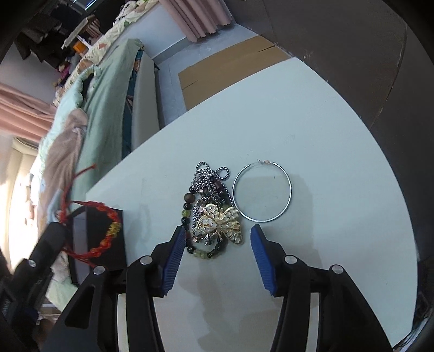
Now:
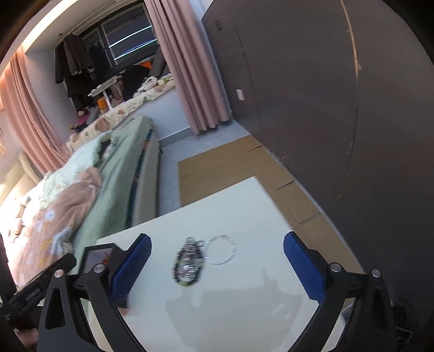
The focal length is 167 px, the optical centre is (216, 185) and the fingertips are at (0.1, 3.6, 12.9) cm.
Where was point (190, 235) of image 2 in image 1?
[201, 161]
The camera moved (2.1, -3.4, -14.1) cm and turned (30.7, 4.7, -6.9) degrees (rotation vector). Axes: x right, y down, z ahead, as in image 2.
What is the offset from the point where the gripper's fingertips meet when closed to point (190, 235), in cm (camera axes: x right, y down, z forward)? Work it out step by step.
In image 1: (201, 161)
Lens distortion: too large to triangulate
Depth ≈ 29.6 cm
Right of the camera ≈ -4.9 cm
Down from the camera ≈ 9.4 cm
From the fingertips = (right, down, depth) − fingertips = (-4.9, 9.4, 29.6) − (0.1, 3.6, 12.9) = (-5.0, 5.8, 16.7) cm
If I closed now, would that point be between the fingertips? no
